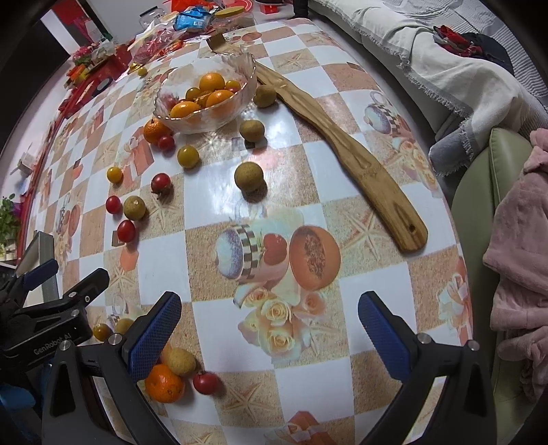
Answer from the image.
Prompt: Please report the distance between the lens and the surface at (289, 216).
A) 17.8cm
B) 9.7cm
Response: A)

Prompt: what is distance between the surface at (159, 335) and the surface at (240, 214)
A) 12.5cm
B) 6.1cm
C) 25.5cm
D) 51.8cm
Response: A)

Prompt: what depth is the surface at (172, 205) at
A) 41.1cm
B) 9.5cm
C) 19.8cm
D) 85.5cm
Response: C)

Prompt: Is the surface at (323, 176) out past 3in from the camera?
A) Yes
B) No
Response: A)

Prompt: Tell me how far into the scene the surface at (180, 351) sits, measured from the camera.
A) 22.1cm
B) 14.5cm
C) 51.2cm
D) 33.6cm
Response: B)

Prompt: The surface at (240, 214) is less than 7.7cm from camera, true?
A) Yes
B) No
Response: B)

